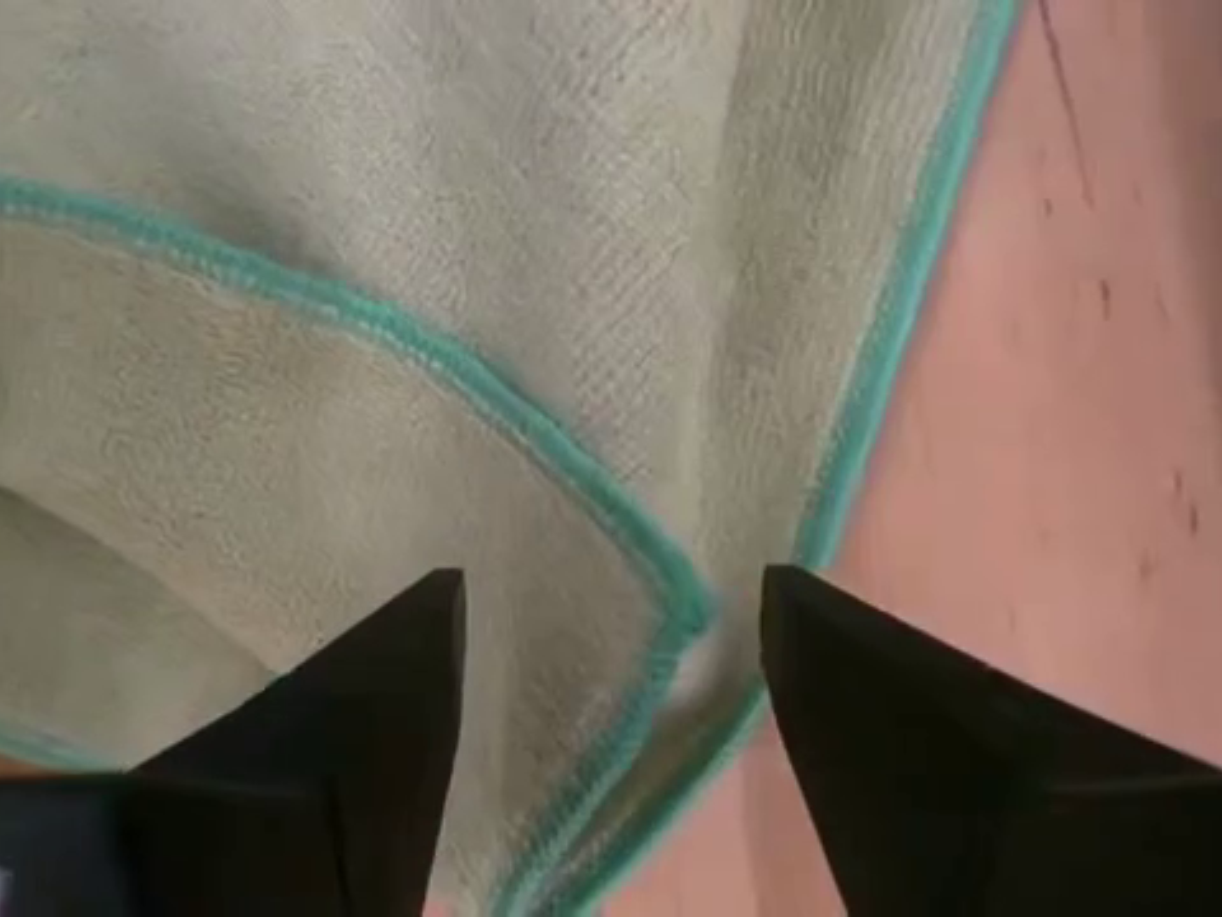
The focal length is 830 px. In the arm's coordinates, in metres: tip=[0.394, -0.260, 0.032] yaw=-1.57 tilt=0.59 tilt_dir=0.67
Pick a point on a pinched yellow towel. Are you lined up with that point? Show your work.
Pinched yellow towel: at (108, 447)
Going straight down, the gripper lands at: (670, 591)
Error right in the picture ≈ -0.099 m
Error up in the picture ≈ 0.025 m
Picture right, in the arm's axes = (cos(yaw), sin(yaw)) = (cos(-1.57), sin(-1.57)) = (0.001, -1.000)
Picture up, in the arm's axes = (-sin(yaw), cos(yaw)) = (1.000, 0.001)
Move = error right × picture right + error up × picture up = -0.099 × (0.001, -1.000) + 0.025 × (1.000, 0.001) = (0.025, 0.099) m
Goal = tip + move = (0.394, -0.260) + (0.025, 0.099) = (0.419, -0.161) m
Length of the move = √(0.025² + 0.099²) = 0.102 m
Lined up (within 0.02 m)? 0.102 ≥ 0.02, so no
